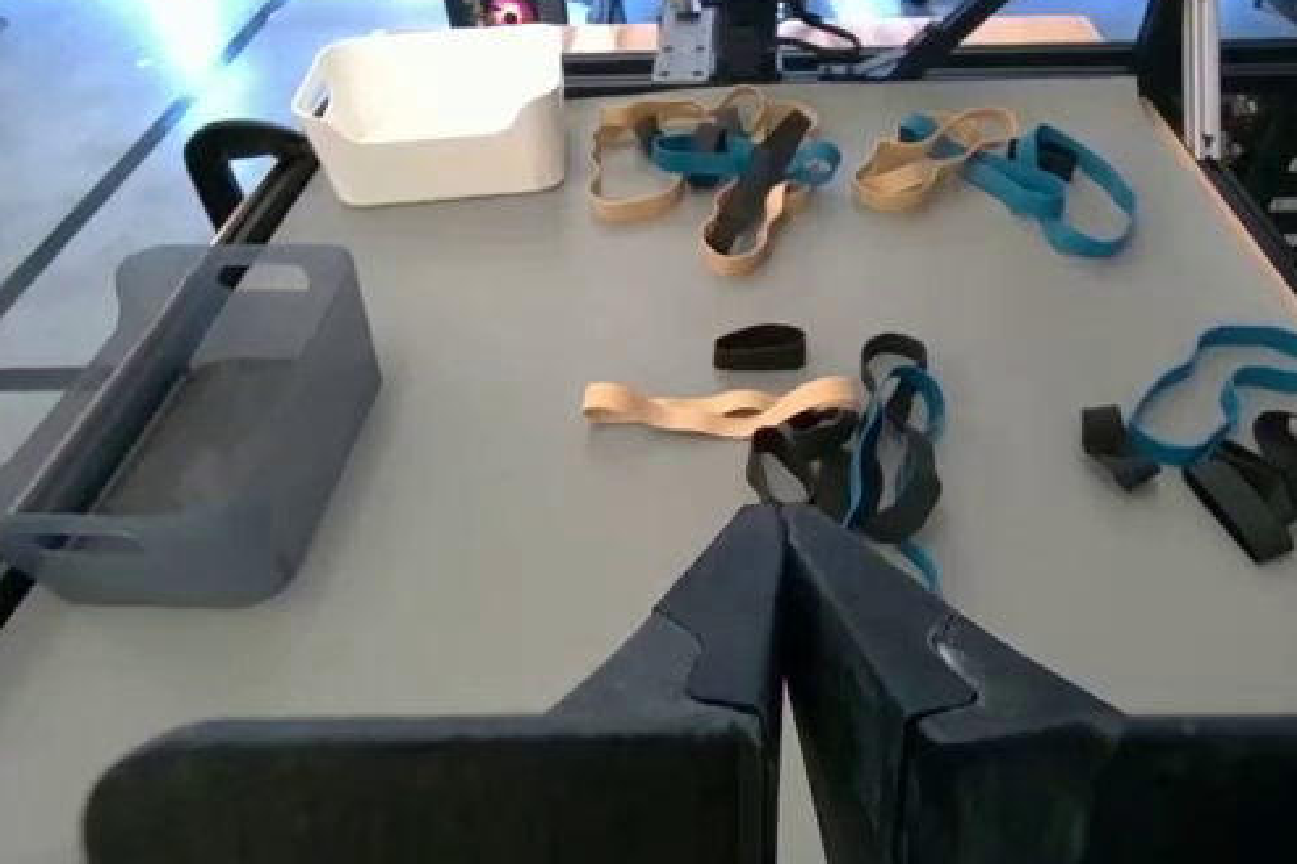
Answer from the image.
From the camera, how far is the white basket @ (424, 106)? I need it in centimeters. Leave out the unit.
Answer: 73.9
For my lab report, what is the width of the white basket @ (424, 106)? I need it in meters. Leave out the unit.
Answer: 0.184
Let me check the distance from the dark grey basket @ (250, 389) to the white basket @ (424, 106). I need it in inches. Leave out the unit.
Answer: 13.4
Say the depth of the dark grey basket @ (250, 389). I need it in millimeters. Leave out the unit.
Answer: 509
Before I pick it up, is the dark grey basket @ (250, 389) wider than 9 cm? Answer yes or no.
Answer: yes
